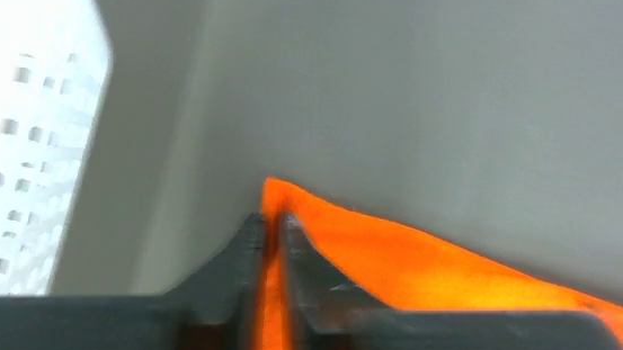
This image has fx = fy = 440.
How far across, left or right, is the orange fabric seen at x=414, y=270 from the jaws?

4.8 cm right

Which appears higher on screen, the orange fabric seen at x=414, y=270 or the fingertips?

the fingertips

